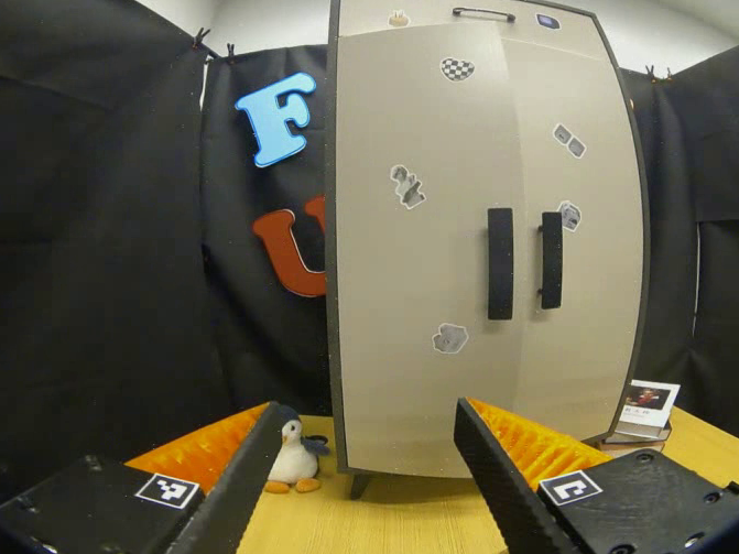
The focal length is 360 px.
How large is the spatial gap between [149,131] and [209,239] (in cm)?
43.0

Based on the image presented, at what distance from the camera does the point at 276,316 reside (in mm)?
1112

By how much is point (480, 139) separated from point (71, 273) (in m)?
0.85

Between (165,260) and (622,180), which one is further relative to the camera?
(165,260)

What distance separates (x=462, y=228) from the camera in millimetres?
425

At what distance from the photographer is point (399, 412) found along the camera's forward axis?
1.603 ft

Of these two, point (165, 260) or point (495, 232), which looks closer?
point (495, 232)

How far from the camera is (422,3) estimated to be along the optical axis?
41.5cm

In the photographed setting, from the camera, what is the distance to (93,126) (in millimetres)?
574

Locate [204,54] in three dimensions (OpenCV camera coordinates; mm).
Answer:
(-571, -840, 884)

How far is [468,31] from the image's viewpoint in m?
0.37

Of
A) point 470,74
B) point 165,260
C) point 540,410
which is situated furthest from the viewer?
point 165,260

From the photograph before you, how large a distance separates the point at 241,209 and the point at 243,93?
46.2 centimetres

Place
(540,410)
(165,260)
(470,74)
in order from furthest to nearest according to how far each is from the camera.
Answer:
(165,260) → (540,410) → (470,74)

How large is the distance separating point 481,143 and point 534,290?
23.2 cm

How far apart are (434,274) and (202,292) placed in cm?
79.7

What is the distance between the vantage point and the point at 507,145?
15.50 inches

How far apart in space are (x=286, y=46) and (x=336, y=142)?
3.022 feet

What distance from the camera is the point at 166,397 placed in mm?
830

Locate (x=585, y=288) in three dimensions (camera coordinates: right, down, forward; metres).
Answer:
(0.315, 0.024, 0.454)

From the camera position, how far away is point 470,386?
0.45 metres

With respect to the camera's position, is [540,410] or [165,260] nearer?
[540,410]

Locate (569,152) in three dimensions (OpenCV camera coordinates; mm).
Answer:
(288, -198, 423)
